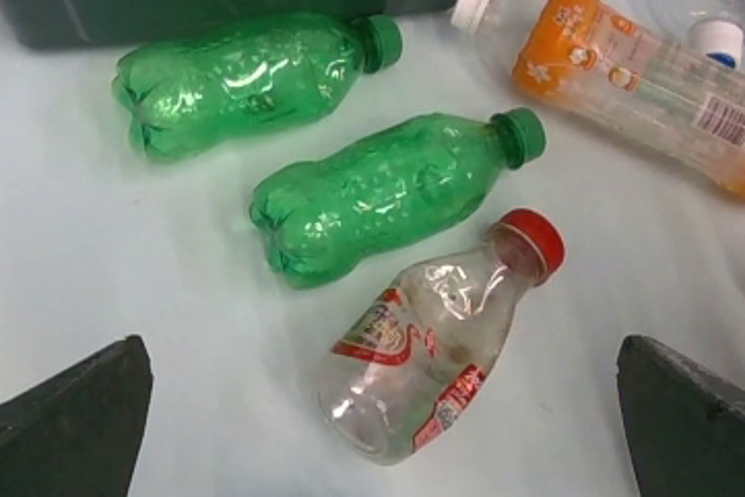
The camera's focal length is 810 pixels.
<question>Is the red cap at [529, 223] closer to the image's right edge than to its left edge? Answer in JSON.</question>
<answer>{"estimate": "yes"}</answer>
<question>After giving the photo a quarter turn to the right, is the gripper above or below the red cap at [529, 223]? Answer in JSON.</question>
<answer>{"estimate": "above"}</answer>
